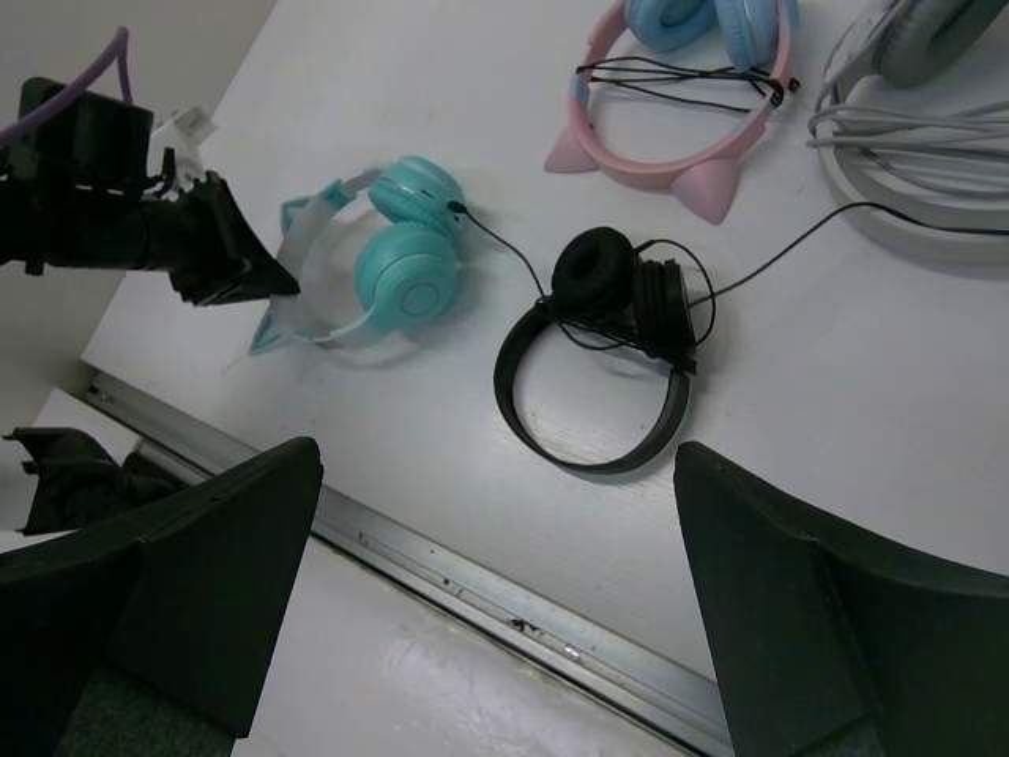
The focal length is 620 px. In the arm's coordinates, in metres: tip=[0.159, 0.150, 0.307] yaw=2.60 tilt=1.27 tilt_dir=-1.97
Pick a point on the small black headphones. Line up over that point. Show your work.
Small black headphones: pixel (615, 295)
Spot straight below the gripper: (703, 554)
Gap right in the picture ≈ -0.036 m
Gap up in the picture ≈ 0.172 m
Picture right, in the arm's axes = (cos(yaw), sin(yaw)) = (cos(2.60), sin(2.60)) = (-0.857, 0.516)
Picture up, in the arm's axes = (-sin(yaw), cos(yaw)) = (-0.516, -0.857)
Move = gap right × picture right + gap up × picture up = -0.036 × (-0.857, 0.516) + 0.172 × (-0.516, -0.857) = (-0.058, -0.166) m
Target = tip + move = (0.159, 0.150) + (-0.058, -0.166) = (0.101, -0.016) m
Distance to move = √((-0.058)² + (-0.166)²) = 0.176 m
Lined up before moving (within 0.02 m)? 0.176 ≥ 0.02, so no
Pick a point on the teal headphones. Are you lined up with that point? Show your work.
Teal headphones: pixel (404, 268)
Spot straight below the gripper: (703, 554)
Gap right in the picture ≈ -0.197 m
Gap up in the picture ≈ 0.217 m
Picture right, in the arm's axes = (cos(yaw), sin(yaw)) = (cos(2.60), sin(2.60)) = (-0.857, 0.516)
Picture up, in the arm's axes = (-sin(yaw), cos(yaw)) = (-0.516, -0.857)
Move = gap right × picture right + gap up × picture up = -0.197 × (-0.857, 0.516) + 0.217 × (-0.516, -0.857) = (0.057, -0.288) m
Target = tip + move = (0.159, 0.150) + (0.057, -0.288) = (0.216, -0.138) m
Distance to move = √(0.057² + (-0.288)²) = 0.294 m
Lined up (within 0.02 m)? 0.294 ≥ 0.02, so no
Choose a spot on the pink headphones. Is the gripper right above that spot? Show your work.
Pink headphones: pixel (759, 27)
Spot straight below the gripper: (703, 554)
Gap right in the picture ≈ 0.086 m
Gap up in the picture ≈ 0.362 m
Picture right, in the arm's axes = (cos(yaw), sin(yaw)) = (cos(2.60), sin(2.60)) = (-0.857, 0.516)
Picture up, in the arm's axes = (-sin(yaw), cos(yaw)) = (-0.516, -0.857)
Move = gap right × picture right + gap up × picture up = 0.086 × (-0.857, 0.516) + 0.362 × (-0.516, -0.857) = (-0.260, -0.266) m
Target = tip + move = (0.159, 0.150) + (-0.260, -0.266) = (-0.101, -0.116) m
Distance to move = √((-0.260)² + (-0.266)²) = 0.372 m
Lined up (within 0.02 m)? 0.372 ≥ 0.02, so no
